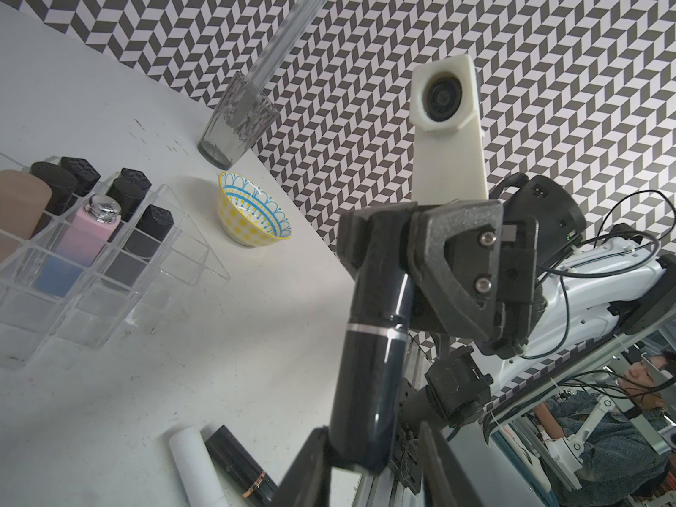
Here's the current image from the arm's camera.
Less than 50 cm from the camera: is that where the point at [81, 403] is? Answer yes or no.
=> Yes
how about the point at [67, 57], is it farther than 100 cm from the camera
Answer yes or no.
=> No
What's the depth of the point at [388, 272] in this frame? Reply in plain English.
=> Relative to the camera, the point at [388, 272] sits at a depth of 9.1 cm.
